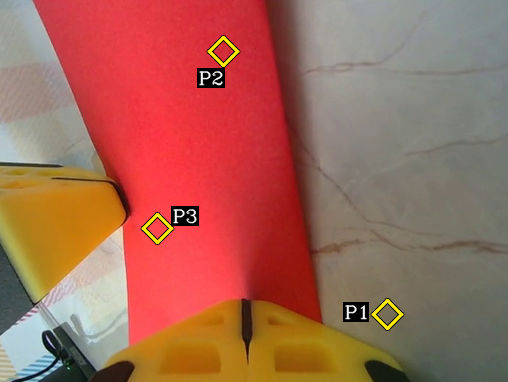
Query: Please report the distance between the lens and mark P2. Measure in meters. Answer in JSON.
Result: {"answer_m": 0.065}
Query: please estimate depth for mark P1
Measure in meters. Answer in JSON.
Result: {"answer_m": 0.064}
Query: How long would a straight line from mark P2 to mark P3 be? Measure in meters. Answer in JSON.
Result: {"answer_m": 0.070}
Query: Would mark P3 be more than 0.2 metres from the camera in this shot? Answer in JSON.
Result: {"answer": false}
